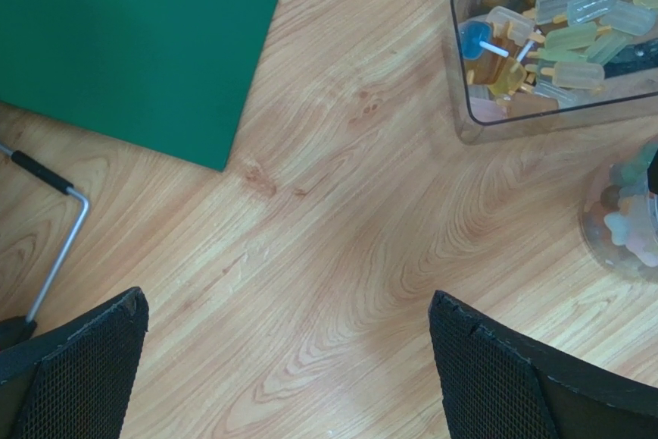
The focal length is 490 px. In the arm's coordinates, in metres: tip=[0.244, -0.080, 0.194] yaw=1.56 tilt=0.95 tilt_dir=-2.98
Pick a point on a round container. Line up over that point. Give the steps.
Round container: at (637, 232)
Spot straight below the gripper: (354, 283)
Offset right in the image ≈ 0.151 m
Offset up in the image ≈ 0.031 m
Image right, in the arm's axes = (cos(yaw), sin(yaw)) = (cos(1.56), sin(1.56)) = (0.011, 1.000)
Image up, in the arm's axes = (-sin(yaw), cos(yaw)) = (-1.000, 0.011)
Move = offset right * image right + offset up * image up = 0.151 * (0.011, 1.000) + 0.031 * (-1.000, 0.011) = (-0.029, 0.151) m
Goal = tip + move = (0.244, -0.080) + (-0.029, 0.151) = (0.215, 0.071) m
Length of the move = sqrt((-0.029)^2 + 0.151^2) = 0.154 m
Lined up before moving (within 0.02 m)? 0.154 >= 0.02, so no
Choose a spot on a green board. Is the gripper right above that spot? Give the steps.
Green board: at (112, 46)
Spot straight below the gripper: (354, 283)
Offset right in the image ≈ -0.166 m
Offset up in the image ≈ 0.164 m
Image right, in the arm's axes = (cos(yaw), sin(yaw)) = (cos(1.56), sin(1.56)) = (0.011, 1.000)
Image up, in the arm's axes = (-sin(yaw), cos(yaw)) = (-1.000, 0.011)
Move = offset right * image right + offset up * image up = -0.166 * (0.011, 1.000) + 0.164 * (-1.000, 0.011) = (-0.166, -0.164) m
Goal = tip + move = (0.244, -0.080) + (-0.166, -0.164) = (0.078, -0.244) m
Length of the move = sqrt((-0.166)^2 + (-0.164)^2) = 0.233 m
Lined up (within 0.02 m)? 0.233 >= 0.02, so no
